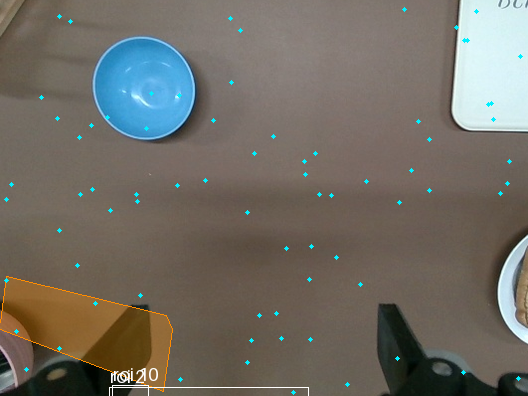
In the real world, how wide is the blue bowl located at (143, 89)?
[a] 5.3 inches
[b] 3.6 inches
a
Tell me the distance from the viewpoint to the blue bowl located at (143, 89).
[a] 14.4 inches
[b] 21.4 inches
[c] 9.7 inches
b
